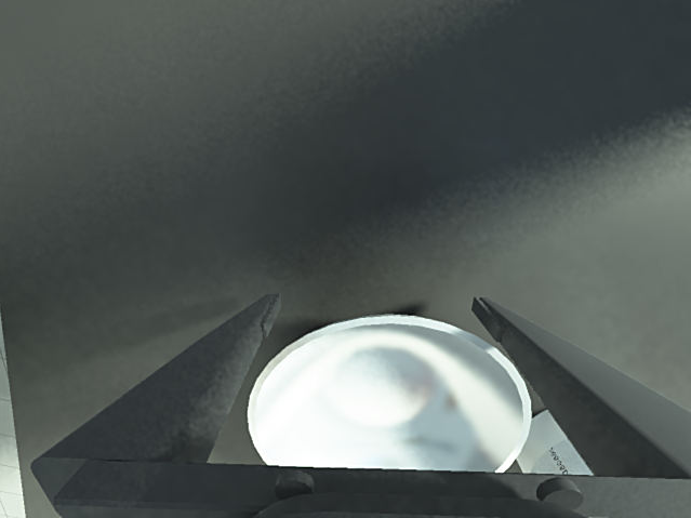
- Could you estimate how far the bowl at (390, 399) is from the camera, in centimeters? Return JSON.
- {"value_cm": 13.6}
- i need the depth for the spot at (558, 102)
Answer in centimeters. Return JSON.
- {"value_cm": 8.9}
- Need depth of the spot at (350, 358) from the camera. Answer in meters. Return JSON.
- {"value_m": 0.127}
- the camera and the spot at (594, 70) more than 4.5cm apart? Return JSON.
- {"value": true}
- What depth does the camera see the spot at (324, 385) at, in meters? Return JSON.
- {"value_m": 0.134}
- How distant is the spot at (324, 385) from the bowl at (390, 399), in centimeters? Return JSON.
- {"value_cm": 3.4}
